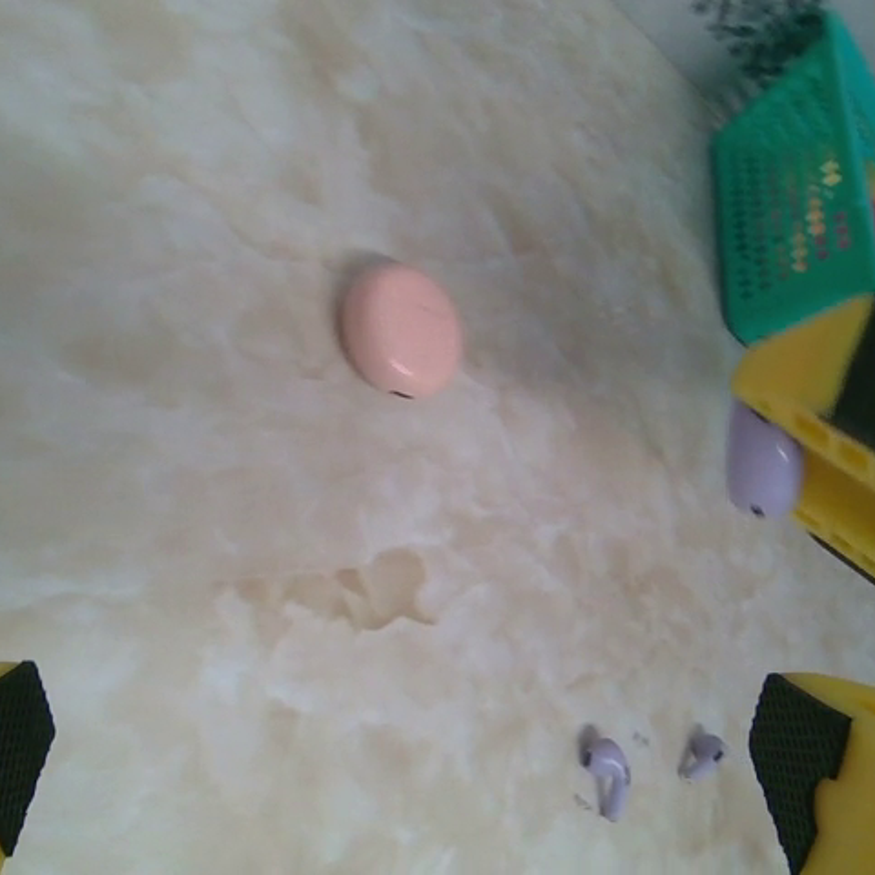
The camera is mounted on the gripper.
Distance from the claw tips to the pink charging case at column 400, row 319 is estimated at 0.17 meters.
